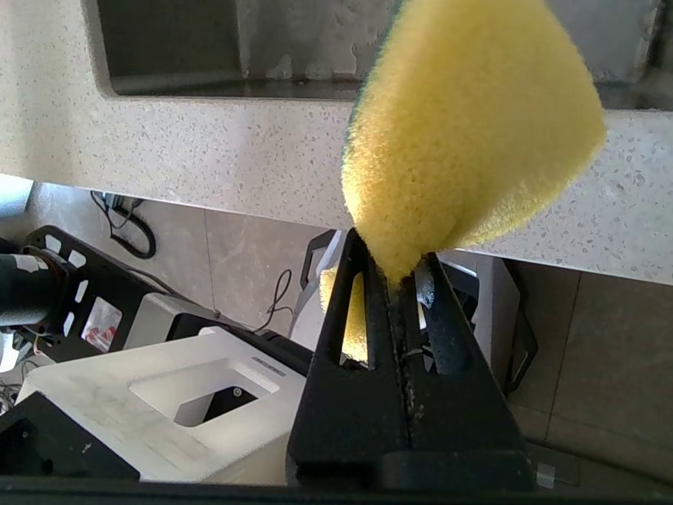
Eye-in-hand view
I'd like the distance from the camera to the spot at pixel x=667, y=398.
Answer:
That's 111.5 cm.
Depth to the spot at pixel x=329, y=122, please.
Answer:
About 35.0 cm.
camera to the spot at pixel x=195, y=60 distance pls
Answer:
About 54.9 cm from the camera.
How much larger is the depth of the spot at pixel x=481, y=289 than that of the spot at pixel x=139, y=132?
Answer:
Just about 55.7 cm.
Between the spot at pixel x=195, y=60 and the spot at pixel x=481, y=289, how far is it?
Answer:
approx 74.1 cm
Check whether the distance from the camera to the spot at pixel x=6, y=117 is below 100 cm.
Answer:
Yes
